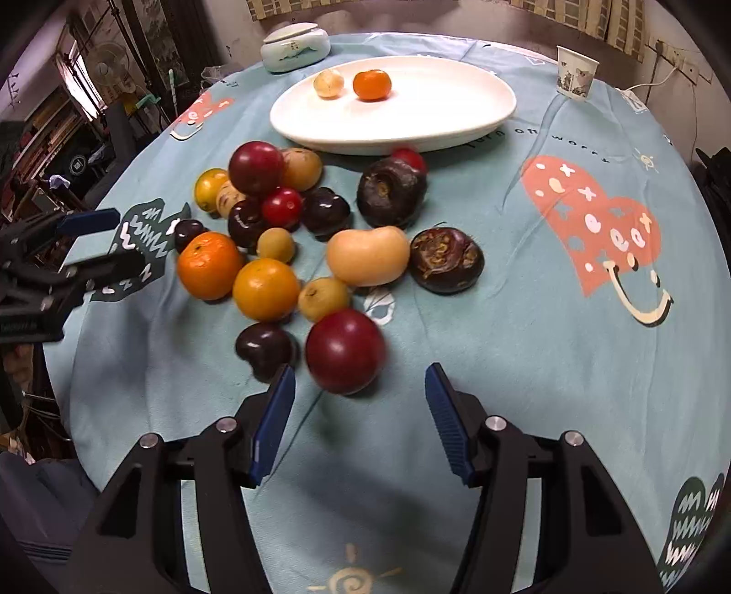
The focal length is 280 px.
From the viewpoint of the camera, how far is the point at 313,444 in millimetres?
129

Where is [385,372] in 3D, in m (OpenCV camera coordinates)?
(0.012, 0.038, 0.142)

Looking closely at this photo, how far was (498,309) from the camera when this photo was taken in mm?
147

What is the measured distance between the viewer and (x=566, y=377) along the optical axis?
0.402ft

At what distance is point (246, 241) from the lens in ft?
0.572

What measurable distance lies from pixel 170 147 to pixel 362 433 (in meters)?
0.443

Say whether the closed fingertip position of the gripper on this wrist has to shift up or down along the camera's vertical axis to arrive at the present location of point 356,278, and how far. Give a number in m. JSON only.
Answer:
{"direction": "up", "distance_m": 0.047}

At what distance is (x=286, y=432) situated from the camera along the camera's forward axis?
132mm

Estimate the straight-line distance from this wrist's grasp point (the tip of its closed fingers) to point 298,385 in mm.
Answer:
40

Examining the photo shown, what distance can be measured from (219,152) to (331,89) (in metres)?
0.150

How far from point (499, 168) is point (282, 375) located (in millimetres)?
216

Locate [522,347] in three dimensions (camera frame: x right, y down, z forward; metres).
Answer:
(0.088, 0.027, 0.136)

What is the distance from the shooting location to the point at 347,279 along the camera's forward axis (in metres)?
0.146

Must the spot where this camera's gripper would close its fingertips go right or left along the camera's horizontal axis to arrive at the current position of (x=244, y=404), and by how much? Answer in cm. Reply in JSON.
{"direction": "left", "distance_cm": 4.2}

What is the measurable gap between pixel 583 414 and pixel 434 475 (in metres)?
0.091

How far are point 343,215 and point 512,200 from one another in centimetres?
12.3

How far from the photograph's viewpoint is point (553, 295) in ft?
0.473

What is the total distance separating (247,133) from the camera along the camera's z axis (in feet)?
0.915

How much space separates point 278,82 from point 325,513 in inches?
21.38

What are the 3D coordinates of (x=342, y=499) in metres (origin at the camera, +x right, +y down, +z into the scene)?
(-0.010, 0.100, 0.114)

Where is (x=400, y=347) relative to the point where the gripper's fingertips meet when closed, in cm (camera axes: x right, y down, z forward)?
(1.9, -1.1, 1.8)

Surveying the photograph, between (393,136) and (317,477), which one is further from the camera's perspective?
(393,136)

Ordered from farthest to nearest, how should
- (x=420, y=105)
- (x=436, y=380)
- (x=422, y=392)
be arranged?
1. (x=420, y=105)
2. (x=422, y=392)
3. (x=436, y=380)

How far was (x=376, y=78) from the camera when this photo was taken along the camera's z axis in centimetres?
23.4

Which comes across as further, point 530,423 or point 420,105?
point 420,105

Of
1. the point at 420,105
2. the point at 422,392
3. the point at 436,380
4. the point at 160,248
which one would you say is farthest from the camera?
the point at 420,105

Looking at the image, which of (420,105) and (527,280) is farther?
(420,105)
